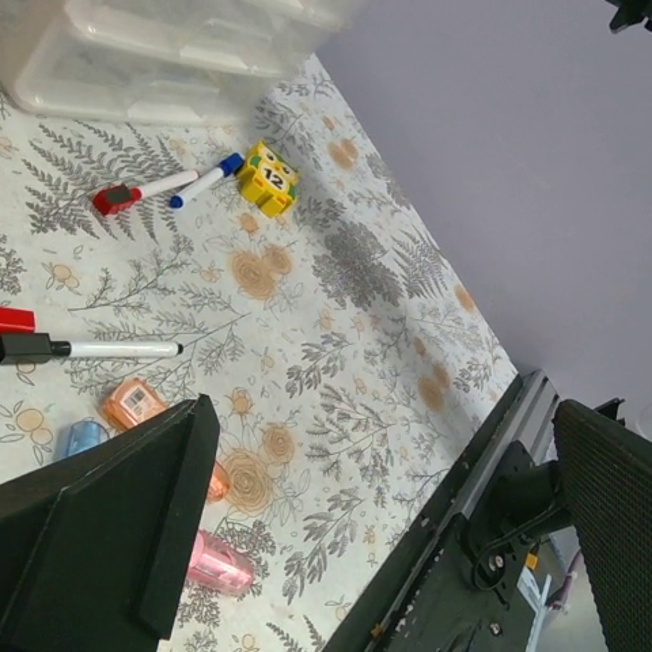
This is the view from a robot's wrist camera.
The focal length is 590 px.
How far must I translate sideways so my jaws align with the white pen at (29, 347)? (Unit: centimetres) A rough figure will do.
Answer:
Just about 18 centimetres to the left.
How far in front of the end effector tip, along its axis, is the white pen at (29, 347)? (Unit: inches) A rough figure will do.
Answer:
Around 4 inches to go.
